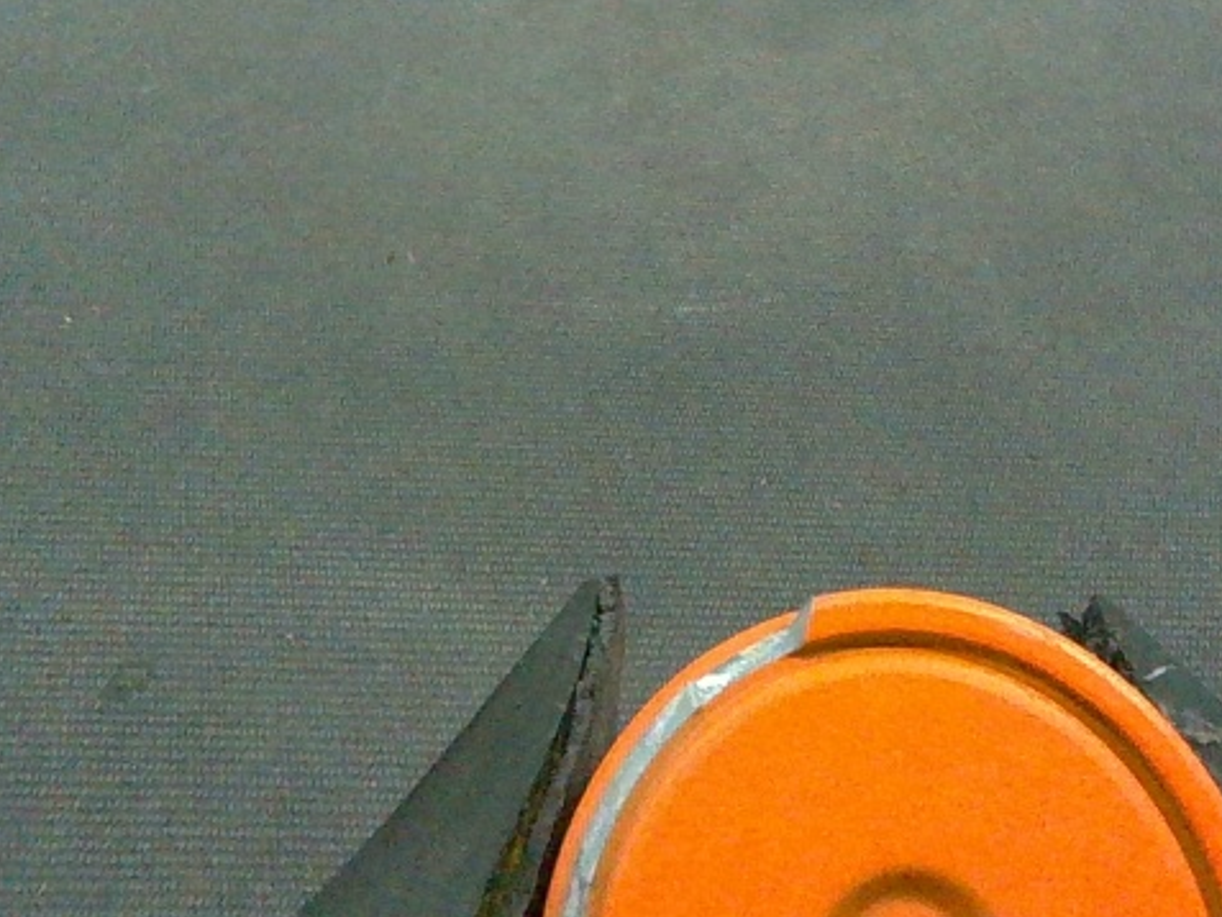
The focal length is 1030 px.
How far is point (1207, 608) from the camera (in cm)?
24.9
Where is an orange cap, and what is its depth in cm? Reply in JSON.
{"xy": [885, 754], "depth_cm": 6.6}
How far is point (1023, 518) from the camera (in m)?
0.26
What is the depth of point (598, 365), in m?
0.28
